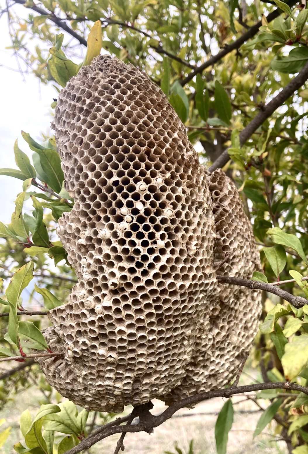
Depth reading at the yellowing leaf @ (93, 42)? Tell me briefly.
Answer:
23.6 cm or so.
